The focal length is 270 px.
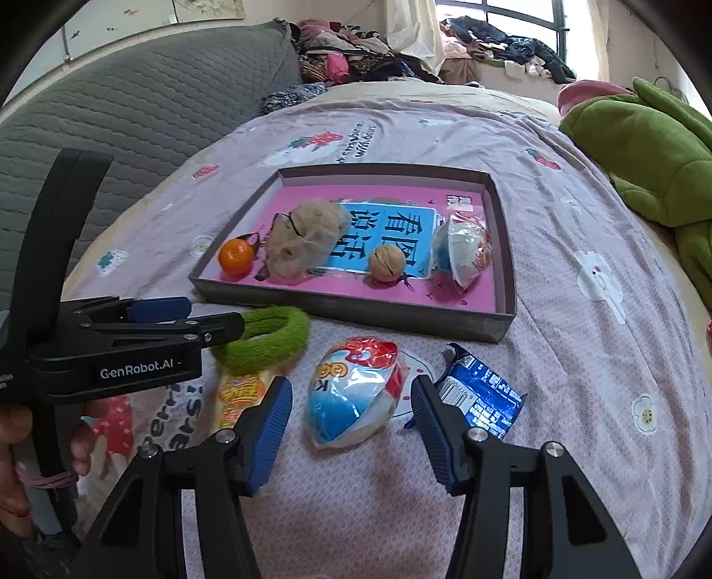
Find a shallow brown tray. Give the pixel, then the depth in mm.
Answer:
[356,307], 204 mm

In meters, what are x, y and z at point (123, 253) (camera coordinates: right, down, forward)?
(-0.416, -0.105, 0.354)

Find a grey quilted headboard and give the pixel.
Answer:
(133, 120)

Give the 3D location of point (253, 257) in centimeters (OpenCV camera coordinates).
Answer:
(-10.5, -5.7, 27.0)

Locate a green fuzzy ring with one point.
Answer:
[266, 336]

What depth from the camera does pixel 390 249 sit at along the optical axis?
223 millimetres

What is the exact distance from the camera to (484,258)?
19.5cm

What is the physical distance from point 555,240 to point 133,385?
0.373 meters

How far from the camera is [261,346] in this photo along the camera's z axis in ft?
0.542

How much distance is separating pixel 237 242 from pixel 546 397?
0.308 meters

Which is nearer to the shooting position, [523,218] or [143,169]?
[523,218]

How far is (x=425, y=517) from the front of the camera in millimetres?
121

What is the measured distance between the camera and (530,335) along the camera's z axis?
18.4 cm

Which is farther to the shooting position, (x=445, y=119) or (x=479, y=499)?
(x=445, y=119)

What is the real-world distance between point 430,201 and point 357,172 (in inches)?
4.39

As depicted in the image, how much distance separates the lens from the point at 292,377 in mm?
189

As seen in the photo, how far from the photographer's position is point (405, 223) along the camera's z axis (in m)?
0.285

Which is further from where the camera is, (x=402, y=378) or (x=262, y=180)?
(x=262, y=180)

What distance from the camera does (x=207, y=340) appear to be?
5.45 inches

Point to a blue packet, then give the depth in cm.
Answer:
[482, 396], 14.3 cm

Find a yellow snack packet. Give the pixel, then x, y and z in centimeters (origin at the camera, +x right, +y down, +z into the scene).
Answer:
[237, 393], at (-7.5, 5.3, 16.0)

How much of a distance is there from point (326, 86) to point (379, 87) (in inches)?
17.53
